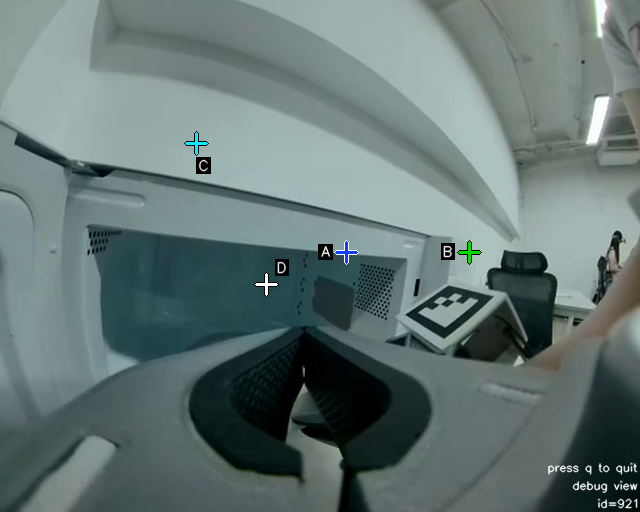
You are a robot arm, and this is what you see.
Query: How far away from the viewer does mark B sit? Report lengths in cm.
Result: Close to 27 centimeters.
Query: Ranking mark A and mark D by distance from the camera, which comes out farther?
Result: Mark D.
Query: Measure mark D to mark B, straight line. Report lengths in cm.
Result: It comes to 38 centimeters.
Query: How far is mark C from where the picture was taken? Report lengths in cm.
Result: 35 centimeters, roughly.
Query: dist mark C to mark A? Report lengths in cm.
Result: 43 centimeters or so.
